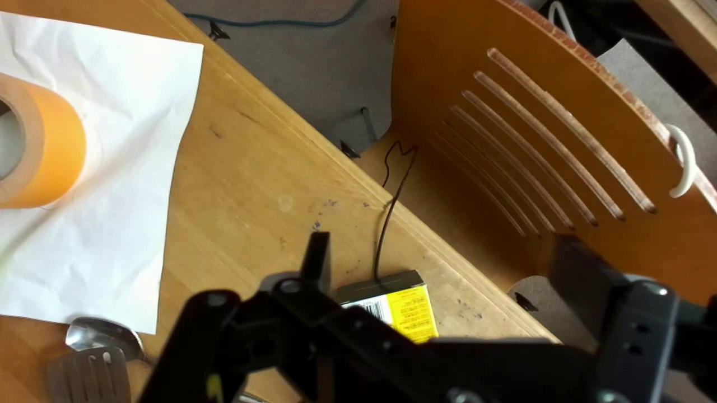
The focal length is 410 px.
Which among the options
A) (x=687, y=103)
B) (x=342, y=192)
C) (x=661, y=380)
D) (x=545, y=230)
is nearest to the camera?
(x=661, y=380)

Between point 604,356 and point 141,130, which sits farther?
point 141,130

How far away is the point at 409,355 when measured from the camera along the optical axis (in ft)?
0.269

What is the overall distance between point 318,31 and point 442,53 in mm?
841

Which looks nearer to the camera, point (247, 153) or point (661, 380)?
point (661, 380)

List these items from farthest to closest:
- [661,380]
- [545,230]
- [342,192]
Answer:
[545,230], [342,192], [661,380]

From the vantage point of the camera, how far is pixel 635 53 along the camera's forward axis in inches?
44.43

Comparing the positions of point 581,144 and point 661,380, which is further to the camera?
point 581,144

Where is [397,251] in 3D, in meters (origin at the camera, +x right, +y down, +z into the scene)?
(0.033, 0.045, 0.384)

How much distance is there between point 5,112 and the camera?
36.7 centimetres

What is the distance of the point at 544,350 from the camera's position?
0.307ft

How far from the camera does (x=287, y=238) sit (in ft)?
1.276

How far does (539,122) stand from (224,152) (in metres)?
0.310

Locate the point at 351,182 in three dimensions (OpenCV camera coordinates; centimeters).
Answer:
(-0.9, -2.0, 38.6)

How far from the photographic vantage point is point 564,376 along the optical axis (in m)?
0.085

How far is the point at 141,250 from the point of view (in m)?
0.388

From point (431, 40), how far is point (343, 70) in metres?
0.782

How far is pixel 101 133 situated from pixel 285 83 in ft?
2.718

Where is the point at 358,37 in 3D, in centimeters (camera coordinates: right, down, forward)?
(-1.0, -47.3, 117.3)

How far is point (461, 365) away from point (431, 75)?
0.439 metres

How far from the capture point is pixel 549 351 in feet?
0.306

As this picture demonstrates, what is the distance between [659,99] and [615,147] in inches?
39.42

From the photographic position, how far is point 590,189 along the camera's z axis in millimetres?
419
